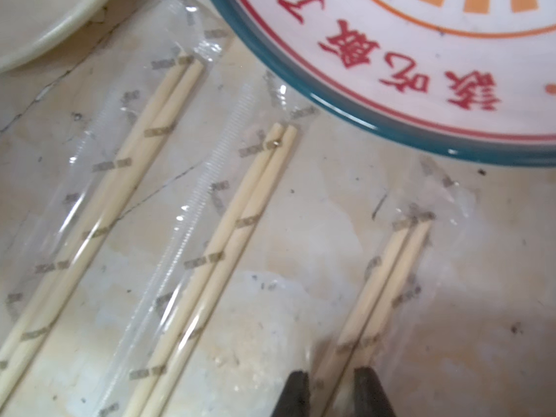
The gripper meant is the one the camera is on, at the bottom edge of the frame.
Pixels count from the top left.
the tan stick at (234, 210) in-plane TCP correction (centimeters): left: 3.2, then up: 3.8
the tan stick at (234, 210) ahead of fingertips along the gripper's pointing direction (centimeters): 3.7
